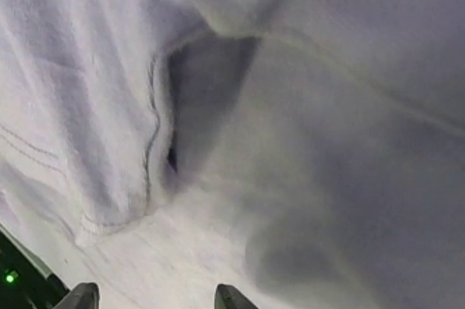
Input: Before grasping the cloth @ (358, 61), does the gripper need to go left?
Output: No.
